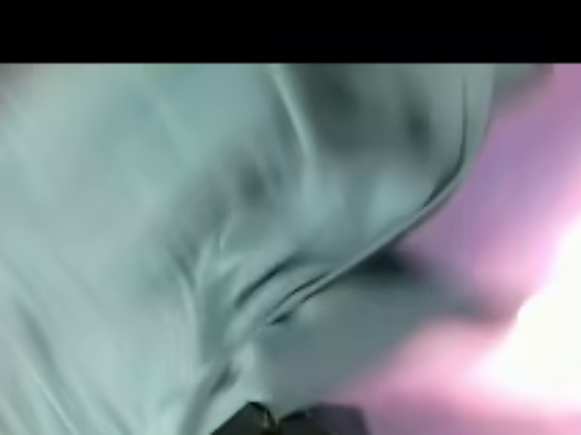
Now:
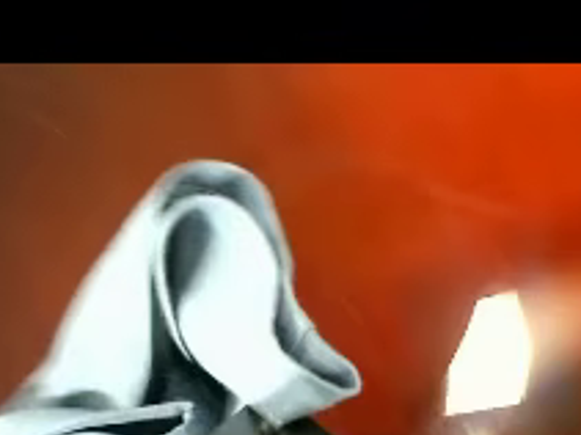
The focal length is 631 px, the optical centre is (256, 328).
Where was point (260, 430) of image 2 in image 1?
on the gripper
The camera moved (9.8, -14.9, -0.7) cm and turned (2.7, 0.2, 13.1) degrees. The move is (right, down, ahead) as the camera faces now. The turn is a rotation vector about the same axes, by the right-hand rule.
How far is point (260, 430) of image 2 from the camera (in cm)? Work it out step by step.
Match in image 1: it moves with the camera, so can't triangulate
Depth ≈ 14.1 cm
